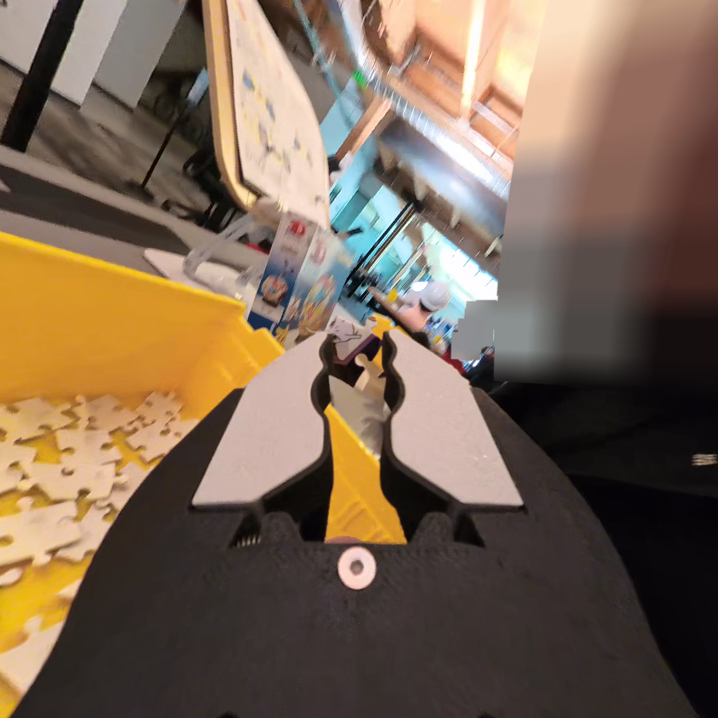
Estimate depth: the point at x=576, y=476.
0.27 metres, roughly.
Is the point at x=173, y=33 nearer the camera than the yellow bin at x=116, y=322, or is it the reverse?
The nearer one is the yellow bin at x=116, y=322.
Let me check the distance from the point at x=438, y=333 to the yellow bin at x=116, y=322.
Looks like 3.26 metres.
Which is farther away in this picture, the point at x=274, y=371 or the point at x=367, y=46?
It would be the point at x=367, y=46.
